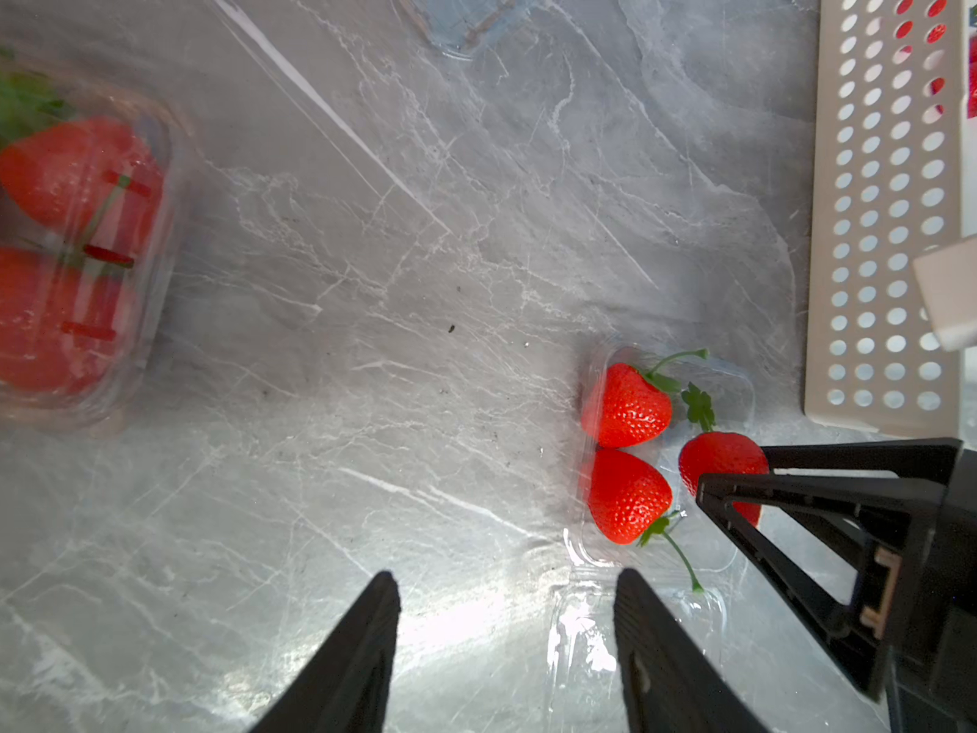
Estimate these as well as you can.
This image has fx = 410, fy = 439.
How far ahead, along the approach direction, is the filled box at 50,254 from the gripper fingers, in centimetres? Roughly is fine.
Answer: 6
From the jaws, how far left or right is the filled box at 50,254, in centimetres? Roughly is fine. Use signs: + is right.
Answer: -14
